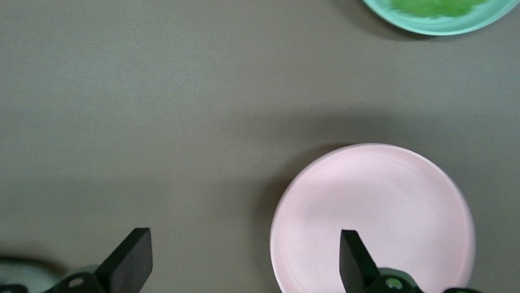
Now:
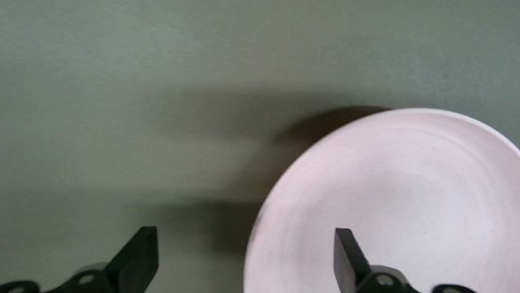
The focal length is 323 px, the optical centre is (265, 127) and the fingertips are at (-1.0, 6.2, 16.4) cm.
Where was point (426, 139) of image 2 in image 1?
[383, 162]
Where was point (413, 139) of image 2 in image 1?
[374, 161]
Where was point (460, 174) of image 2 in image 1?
[409, 184]
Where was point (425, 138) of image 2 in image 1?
[382, 161]
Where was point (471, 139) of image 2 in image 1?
[411, 161]
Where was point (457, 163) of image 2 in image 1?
[405, 177]
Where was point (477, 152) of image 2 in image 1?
[417, 170]
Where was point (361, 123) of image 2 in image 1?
[339, 151]
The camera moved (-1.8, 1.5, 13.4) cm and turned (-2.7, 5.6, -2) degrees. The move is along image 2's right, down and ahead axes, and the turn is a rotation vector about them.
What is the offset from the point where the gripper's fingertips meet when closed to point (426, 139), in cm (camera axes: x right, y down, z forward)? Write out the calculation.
In image 1: (383, 162)
Lens distortion: small
Corrected for the turn = (383, 162) rotated by (2.7, -5.6, 2) degrees = (347, 149)
Disparity in x = 347 - 426 = -79 px
Pixels from centre = 347 - 265 = 82 px
Depth = (focal length * move right - pixels from centre * move ahead) / disparity = (323 * (-1.8) - 82 * 13.4) / (-79) = (-581.4 - 1098.8) / (-79) = -1680.2 / (-79) = 21.3 cm
Right of the camera = (x - centre x) * depth / focal length = (426 - 265) * 21.3 / 323 = 10.6 cm
Down from the camera = (y - centre y) * depth / focal length = (139 - 127) * 21.3 / 323 = 0.8 cm
From the fingertips = (right, down, depth) - fingertips = (10.6, 0.8, 21.3) - (-1.0, 6.2, 16.4) = (11.6, -5.4, 4.9) cm
If I closed now, would that point be between the fingertips? no
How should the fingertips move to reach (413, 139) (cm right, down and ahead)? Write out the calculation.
In image 1: (374, 161)
Lens distortion: small
Corrected for the turn = (374, 161) rotated by (2.7, -5.6, 2) degrees = (339, 148)
Disparity in x = 339 - 413 = -74 px
Pixels from centre = 339 - 265 = 74 px
Depth = (focal length * move right - pixels from centre * move ahead) / disparity = (323 * (-1.8) - 74 * 13.4) / (-74) = (-581.4 - 991.6) / (-74) = -1573 / (-74) = 21.3 cm
Right of the camera = (x - centre x) * depth / focal length = (413 - 265) * 21.3 / 323 = 9.8 cm
Down from the camera = (y - centre y) * depth / focal length = (139 - 127) * 21.3 / 323 = 0.8 cm
From the fingertips = (right, down, depth) - fingertips = (9.8, 0.8, 21.3) - (-1.0, 6.2, 16.4) = (10.8, -5.4, 4.9) cm
If I closed now, would that point be between the fingertips? no
